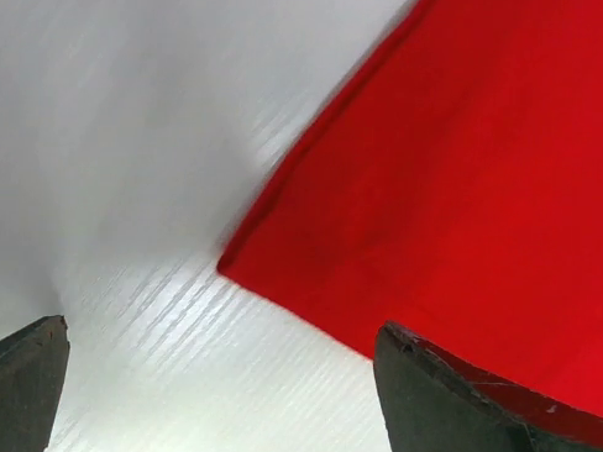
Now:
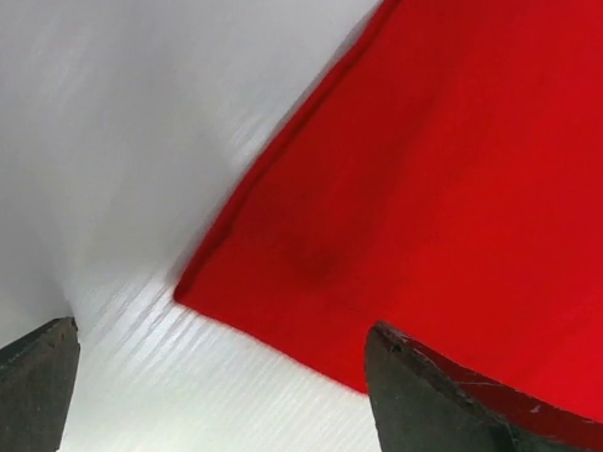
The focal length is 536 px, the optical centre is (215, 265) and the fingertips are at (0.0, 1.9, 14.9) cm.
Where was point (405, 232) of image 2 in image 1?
[442, 217]
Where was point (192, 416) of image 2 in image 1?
[226, 394]
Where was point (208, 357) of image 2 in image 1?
[247, 331]
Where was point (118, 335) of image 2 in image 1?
[158, 308]
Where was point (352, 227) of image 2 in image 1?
[389, 209]
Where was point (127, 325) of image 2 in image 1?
[170, 296]
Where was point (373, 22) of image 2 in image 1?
[409, 18]
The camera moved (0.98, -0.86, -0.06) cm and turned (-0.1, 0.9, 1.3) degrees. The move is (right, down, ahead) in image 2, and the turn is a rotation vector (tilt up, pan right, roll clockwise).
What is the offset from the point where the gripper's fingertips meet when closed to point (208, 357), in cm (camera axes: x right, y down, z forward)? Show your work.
Same point in image 1: (247, 331)
Lens distortion: small
Corrected for the turn = (247, 331) rotated by (0.1, -0.9, -1.3) degrees = (240, 329)
Shift in x = 240 − 208 = 32 px
Pixels from centre = 240 − 215 = 25 px
Depth = (focal length × move right − pixels from centre × move ahead) ÷ shift = (536 × 0.98 − 25 × (-0.06)) ÷ 32 = (525.28 − (-1.5)) ÷ 32 = 526.78 ÷ 32 = 16.5 cm
Right of the camera = (x − centre x) × depth ÷ focal length = (208 − 215) × 16.5 ÷ 536 = -0.2 cm
Down from the camera = (y − centre y) × depth ÷ focal length = (357 − 265) × 16.5 ÷ 536 = 2.8 cm
Offset = (right, down, depth) − fingertips = (-0.2, 2.8, 16.5) − (0.0, 1.9, 14.9) = (-0.2, 0.9, 1.6) cm
Between the fingers? maybe
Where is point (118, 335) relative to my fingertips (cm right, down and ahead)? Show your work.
Same point in image 1: (158, 308)
Lens distortion: small
Corrected for the turn = (158, 308) rotated by (0.1, -0.9, -1.3) degrees = (150, 309)
Shift in x = 150 − 118 = 32 px
Pixels from centre = 150 − 215 = -65 px
Depth = (focal length × move right − pixels from centre × move ahead) ÷ shift = (536 × 0.98 − (-65) × (-0.06)) ÷ 32 = (525.28 − 3.9) ÷ 32 = 521.38 ÷ 32 = 16.3 cm
Right of the camera = (x − centre x) × depth ÷ focal length = (118 − 215) × 16.3 ÷ 536 = -2.9 cm
Down from the camera = (y − centre y) × depth ÷ focal length = (335 − 265) × 16.3 ÷ 536 = 2.1 cm
Offset = (right, down, depth) − fingertips = (-2.9, 2.1, 16.3) − (0.0, 1.9, 14.9) = (-2.9, 0.2, 1.4) cm
Between the fingers? maybe
